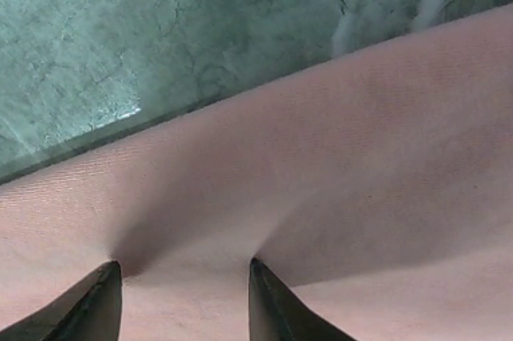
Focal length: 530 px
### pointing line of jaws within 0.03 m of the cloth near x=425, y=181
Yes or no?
no

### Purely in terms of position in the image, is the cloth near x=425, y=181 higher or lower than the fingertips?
higher

